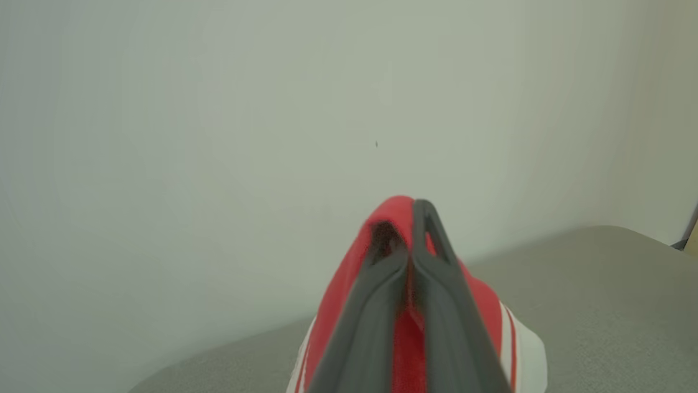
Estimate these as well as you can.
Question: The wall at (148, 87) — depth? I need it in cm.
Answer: About 33.5 cm.

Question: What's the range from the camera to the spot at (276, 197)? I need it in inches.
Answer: About 16.3 in.

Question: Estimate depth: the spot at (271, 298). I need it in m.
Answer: About 0.476 m.

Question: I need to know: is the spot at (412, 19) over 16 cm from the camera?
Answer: Yes.

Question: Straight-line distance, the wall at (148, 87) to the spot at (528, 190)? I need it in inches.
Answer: About 20.8 in.

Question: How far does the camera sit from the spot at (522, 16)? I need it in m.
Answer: About 0.408 m.

